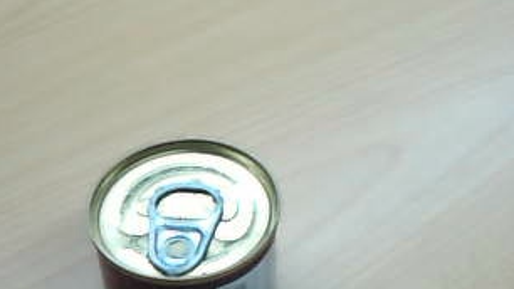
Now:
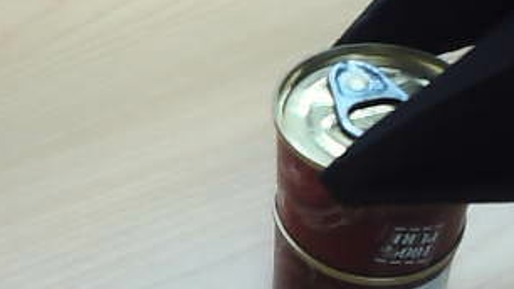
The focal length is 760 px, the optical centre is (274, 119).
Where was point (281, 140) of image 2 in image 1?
moved
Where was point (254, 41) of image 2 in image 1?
[97, 51]
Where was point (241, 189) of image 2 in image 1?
[77, 201]
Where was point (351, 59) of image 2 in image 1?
moved
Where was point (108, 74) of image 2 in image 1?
out of view
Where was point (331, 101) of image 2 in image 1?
moved
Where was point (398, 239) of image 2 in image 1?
moved
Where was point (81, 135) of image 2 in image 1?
out of view
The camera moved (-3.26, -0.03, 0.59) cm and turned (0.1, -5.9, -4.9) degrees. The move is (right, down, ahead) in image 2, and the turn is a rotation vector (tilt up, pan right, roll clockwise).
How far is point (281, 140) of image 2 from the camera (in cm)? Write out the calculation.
In image 1: it moved, so can't triangulate
Estimated depth ≈ 18.8 cm
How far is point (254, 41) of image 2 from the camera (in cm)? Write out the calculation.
In image 1: (97, 51)
Lens distortion: small
Corrected for the turn = (97, 51) rotated by (-0.1, 5.9, 4.9) degrees = (184, 42)
Disparity in x = 184 − 254 = -70 px
Pixels from centre = 184 − 274 = -90 px
Depth = (focal length × move right − pixels from centre × move ahead) / disparity = (760 × (-3.26) − (-90) × 0.59) / (-70) = (-2477.6 − (-53.1)) / (-70) = -2424.5 / (-70) = 34.6 cm
